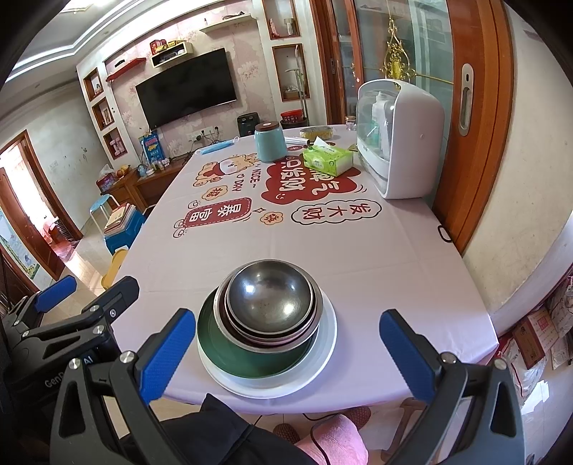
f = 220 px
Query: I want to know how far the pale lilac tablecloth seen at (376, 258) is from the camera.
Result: 40.4 centimeters
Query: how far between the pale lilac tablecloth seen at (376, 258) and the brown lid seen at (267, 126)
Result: 57.0 centimeters
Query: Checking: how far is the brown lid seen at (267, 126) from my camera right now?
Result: 67.7 centimeters
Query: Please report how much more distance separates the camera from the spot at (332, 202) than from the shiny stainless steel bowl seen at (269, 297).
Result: 26.0 centimeters
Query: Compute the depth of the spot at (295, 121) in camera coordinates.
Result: 174.9 centimeters
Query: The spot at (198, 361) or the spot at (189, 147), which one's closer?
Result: the spot at (198, 361)
